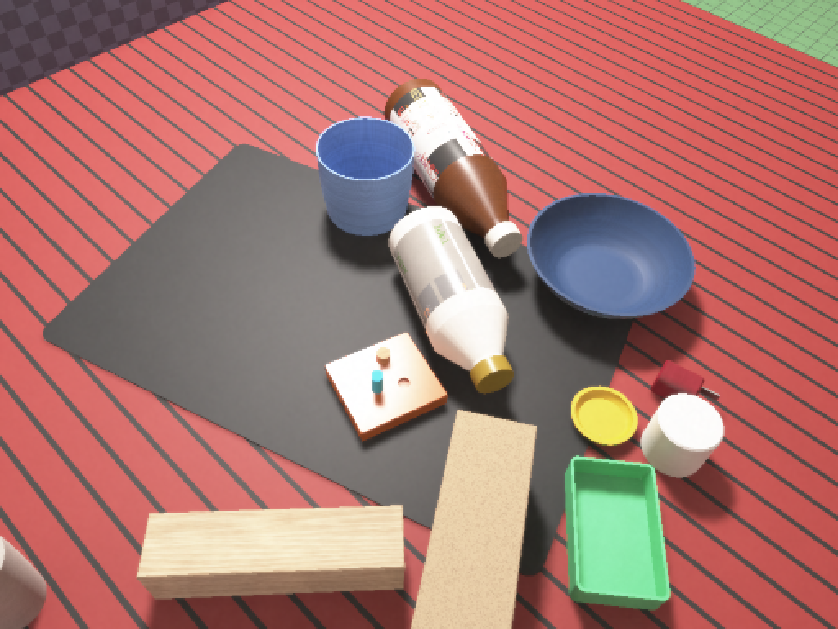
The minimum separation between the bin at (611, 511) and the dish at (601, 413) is 2.0 cm.
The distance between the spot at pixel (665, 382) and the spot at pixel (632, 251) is 14.9 cm.
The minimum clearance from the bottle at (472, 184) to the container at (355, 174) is 1.1 cm.
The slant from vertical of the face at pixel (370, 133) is 2°.
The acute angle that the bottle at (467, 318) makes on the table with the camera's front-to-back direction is 23°.
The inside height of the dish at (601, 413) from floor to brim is 0.6 cm.
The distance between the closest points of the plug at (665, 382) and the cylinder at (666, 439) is 1.4 cm.
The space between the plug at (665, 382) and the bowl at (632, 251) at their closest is 3.9 cm.
